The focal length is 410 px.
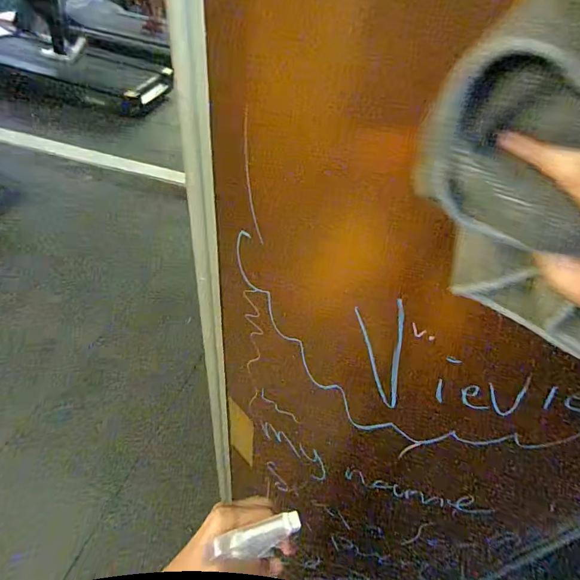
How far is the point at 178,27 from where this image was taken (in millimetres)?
315

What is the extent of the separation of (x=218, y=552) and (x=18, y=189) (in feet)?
1.292

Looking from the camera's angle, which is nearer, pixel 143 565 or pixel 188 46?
pixel 188 46

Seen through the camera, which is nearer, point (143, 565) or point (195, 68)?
point (195, 68)

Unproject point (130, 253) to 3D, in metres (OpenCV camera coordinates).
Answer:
(-0.205, -0.047, 0.526)

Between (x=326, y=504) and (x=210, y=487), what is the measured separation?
0.180 metres

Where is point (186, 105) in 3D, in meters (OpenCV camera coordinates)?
(-0.091, -0.161, 0.357)

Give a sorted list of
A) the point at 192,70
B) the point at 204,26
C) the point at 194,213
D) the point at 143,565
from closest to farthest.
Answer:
the point at 204,26 → the point at 192,70 → the point at 194,213 → the point at 143,565

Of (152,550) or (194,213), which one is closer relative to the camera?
(194,213)

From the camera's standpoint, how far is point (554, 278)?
0.206m

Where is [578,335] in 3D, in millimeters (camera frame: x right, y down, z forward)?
(177, 28, 251)

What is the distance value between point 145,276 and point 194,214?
0.508 ft

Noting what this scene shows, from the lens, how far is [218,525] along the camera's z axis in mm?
378

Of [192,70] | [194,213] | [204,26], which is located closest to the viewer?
[204,26]

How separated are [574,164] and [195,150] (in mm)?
306

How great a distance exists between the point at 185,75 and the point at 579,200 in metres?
0.301

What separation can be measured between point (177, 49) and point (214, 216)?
0.148 meters

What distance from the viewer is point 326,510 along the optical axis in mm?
512

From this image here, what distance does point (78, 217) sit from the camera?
465 millimetres

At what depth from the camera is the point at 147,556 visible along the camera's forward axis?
50.7cm

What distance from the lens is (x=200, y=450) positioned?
1.943 ft

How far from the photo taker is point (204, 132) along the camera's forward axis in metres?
0.358

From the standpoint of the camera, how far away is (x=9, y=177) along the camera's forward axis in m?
0.395
